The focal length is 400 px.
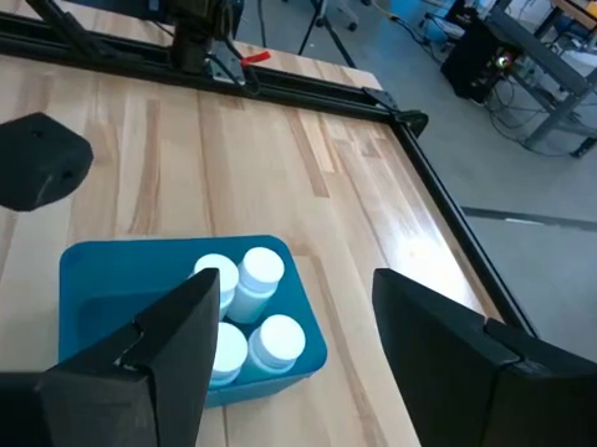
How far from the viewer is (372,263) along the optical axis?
0.492m

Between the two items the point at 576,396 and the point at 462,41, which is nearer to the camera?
the point at 576,396

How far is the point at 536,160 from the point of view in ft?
10.348

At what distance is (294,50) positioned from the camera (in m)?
2.976

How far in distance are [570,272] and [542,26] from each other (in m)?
2.203

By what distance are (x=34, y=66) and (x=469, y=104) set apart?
3.494 metres

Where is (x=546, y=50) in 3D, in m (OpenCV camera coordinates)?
(1.811, -1.273, 3.077)

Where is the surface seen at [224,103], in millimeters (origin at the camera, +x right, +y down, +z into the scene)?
(-111, -178, 593)

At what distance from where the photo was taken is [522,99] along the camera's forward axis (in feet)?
11.866

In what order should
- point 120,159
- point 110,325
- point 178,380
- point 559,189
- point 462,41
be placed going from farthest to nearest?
point 462,41
point 559,189
point 120,159
point 110,325
point 178,380

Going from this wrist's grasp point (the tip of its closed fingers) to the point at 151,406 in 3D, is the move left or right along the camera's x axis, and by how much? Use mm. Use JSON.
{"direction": "left", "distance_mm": 23}

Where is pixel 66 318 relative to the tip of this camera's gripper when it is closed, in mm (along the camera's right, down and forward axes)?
(-163, 48, 158)

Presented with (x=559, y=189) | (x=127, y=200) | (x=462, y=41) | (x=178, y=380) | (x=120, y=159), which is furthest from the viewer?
(x=462, y=41)

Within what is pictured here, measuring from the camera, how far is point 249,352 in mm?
295

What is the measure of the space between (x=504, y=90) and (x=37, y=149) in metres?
4.083

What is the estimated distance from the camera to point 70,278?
0.957 ft

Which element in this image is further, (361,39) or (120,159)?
(361,39)

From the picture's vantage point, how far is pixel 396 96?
9.963 feet

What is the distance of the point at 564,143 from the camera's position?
3478mm

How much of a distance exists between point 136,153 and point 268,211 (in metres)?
0.170

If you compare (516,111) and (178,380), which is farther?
(516,111)

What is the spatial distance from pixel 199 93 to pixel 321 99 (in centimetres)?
20.4

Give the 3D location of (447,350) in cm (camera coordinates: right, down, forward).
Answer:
(2.7, 2.3, 7.6)

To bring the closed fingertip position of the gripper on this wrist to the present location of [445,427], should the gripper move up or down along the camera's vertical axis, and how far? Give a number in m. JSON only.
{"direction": "down", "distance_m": 0.020}

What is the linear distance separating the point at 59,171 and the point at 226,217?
257 mm

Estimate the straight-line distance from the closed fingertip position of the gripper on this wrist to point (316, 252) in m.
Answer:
0.360

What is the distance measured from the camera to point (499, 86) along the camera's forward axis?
363.0cm
